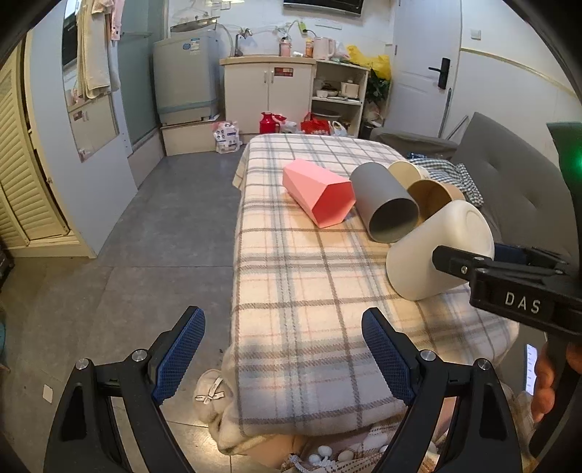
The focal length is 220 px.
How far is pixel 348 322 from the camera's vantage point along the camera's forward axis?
189mm

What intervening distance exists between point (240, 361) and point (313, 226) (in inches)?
7.15

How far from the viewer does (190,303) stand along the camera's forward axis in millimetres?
743

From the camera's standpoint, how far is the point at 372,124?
6.054 feet

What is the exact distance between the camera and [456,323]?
0.598ft

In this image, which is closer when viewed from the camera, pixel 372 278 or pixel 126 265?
pixel 372 278

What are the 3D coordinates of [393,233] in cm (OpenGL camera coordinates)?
(14.5, 2.0, -26.9)

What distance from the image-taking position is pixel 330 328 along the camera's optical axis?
18.5 centimetres

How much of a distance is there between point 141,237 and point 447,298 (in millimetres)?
1188

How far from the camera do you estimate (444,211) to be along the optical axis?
0.474 ft

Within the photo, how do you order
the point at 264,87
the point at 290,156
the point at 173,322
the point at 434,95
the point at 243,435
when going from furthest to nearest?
1. the point at 264,87
2. the point at 434,95
3. the point at 173,322
4. the point at 290,156
5. the point at 243,435

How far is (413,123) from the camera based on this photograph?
1389mm

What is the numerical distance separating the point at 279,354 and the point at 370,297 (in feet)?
0.349

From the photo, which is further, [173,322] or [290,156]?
[173,322]

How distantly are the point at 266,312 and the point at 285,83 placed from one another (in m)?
1.835

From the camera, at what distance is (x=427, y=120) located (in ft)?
3.942

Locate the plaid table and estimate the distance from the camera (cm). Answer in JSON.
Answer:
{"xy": [309, 284], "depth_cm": 21.7}

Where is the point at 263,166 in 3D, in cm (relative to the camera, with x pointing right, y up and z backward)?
(-3.5, 14.9, -38.6)
